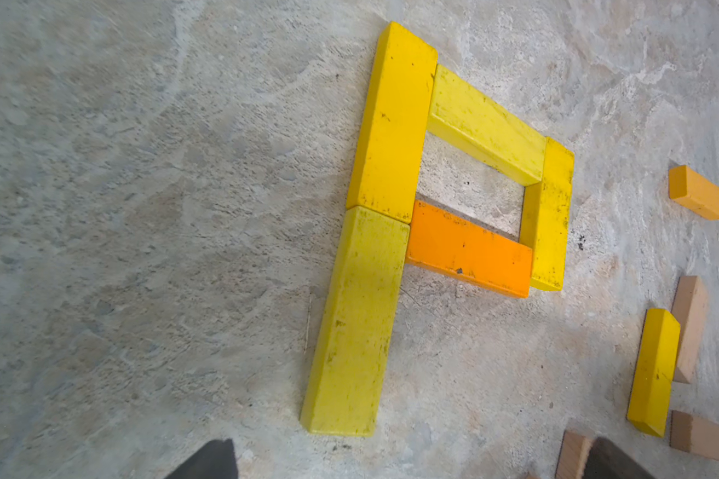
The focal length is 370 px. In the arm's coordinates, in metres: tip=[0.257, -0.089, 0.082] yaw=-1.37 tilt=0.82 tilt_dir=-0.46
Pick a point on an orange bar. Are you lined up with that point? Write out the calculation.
Orange bar: at (469, 249)
Going straight down, the gripper lands at: (327, 402)
Error right in the image: about 0.073 m
Error up in the image: about 0.061 m
Image right, in the arm's axes = (cos(yaw), sin(yaw)) = (cos(-1.37), sin(-1.37)) = (0.199, -0.980)
Image up, in the arm's axes = (-sin(yaw), cos(yaw)) = (0.980, 0.199)
Move = error right * image right + error up * image up = 0.073 * (0.199, -0.980) + 0.061 * (0.980, 0.199) = (0.074, -0.059) m
New position = tip + move = (0.257, -0.089) + (0.074, -0.059) = (0.331, -0.148) m
Distance to move = sqrt(0.074^2 + (-0.059)^2) = 0.095 m
Lined up (within 0.02 m)? 0.095 >= 0.02, so no
